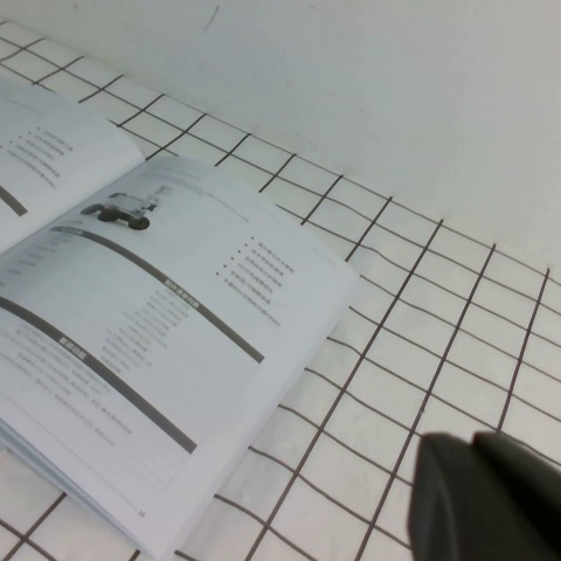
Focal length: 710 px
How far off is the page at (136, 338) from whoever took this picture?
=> 42.2 cm
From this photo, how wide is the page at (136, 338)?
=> 19.8 cm
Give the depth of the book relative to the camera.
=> 42.8 cm
